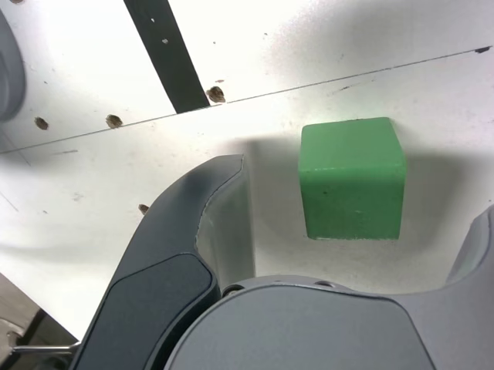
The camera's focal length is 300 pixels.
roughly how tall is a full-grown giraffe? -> a full-grown giraffe is usually about 4.5 to 5.5 metres tall.
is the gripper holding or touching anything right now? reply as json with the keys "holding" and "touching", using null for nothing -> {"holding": null, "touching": null}
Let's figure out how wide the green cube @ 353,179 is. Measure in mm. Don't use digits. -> Thirty-seven millimetres
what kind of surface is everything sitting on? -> it's a scuffed white board or tabletop with some small holes in it.
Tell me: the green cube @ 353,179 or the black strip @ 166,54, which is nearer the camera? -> The green cube
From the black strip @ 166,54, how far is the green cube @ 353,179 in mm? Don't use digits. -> One hundred two millimetres
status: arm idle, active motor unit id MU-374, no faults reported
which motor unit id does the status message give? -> the active motor unit id is MU-374.
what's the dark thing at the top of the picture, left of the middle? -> it's a flat black strip on the white surface.
